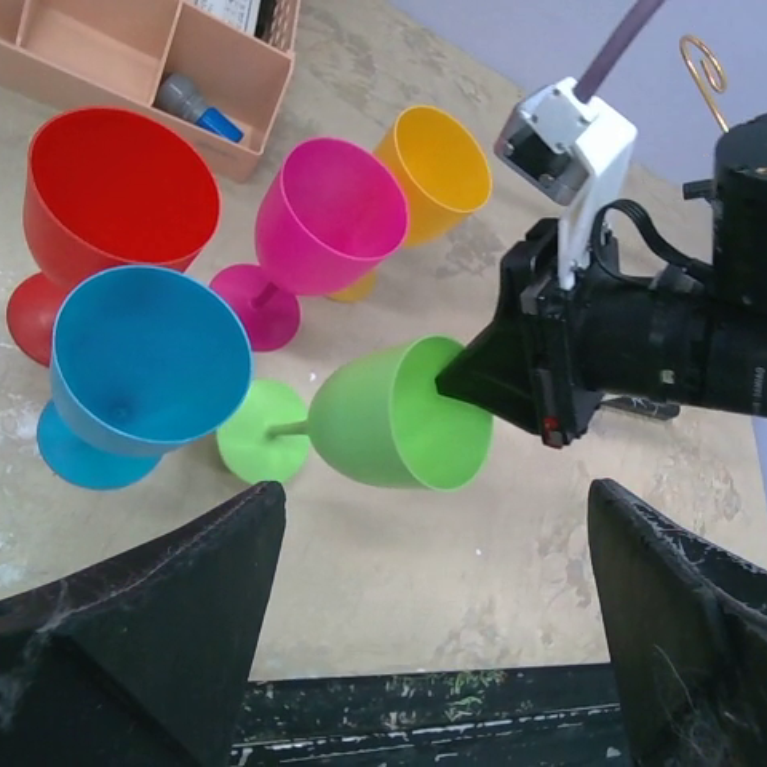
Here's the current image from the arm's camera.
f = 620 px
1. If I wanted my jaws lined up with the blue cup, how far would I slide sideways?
6.6 inches left
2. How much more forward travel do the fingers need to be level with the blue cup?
6.3 inches
